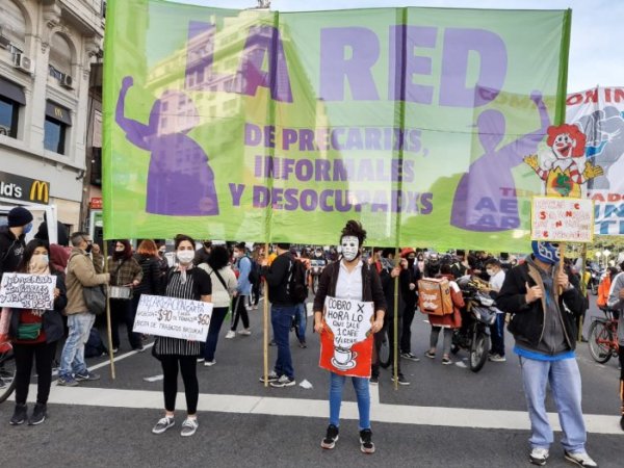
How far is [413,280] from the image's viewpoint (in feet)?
25.9

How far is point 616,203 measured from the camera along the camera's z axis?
26.2 ft

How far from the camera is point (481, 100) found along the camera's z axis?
5.50 m

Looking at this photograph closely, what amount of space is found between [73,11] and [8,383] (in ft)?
60.3

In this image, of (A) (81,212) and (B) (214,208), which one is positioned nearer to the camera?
(B) (214,208)

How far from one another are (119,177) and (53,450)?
320 centimetres

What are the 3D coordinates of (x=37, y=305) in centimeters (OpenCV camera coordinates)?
(-272, 71, 430)

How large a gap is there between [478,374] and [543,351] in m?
3.11

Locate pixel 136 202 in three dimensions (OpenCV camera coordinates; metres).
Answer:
(-2.27, -0.41, 5.62)

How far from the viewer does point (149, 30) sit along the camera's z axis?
5668 mm

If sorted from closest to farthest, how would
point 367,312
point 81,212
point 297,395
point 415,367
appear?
point 367,312
point 297,395
point 415,367
point 81,212

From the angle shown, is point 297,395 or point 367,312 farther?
point 297,395

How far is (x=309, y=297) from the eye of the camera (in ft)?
54.6

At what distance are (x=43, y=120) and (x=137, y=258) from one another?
42.3 ft

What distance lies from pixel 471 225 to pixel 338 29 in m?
3.04

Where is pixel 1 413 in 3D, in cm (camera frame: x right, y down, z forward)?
(-325, 188, 453)

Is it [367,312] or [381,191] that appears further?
[381,191]

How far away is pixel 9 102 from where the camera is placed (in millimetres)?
16016

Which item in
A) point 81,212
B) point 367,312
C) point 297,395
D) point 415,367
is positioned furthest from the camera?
point 81,212

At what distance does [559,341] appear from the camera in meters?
3.86

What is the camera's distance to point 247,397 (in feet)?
17.1

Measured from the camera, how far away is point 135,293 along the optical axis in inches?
320

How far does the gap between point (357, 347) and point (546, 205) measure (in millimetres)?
2260
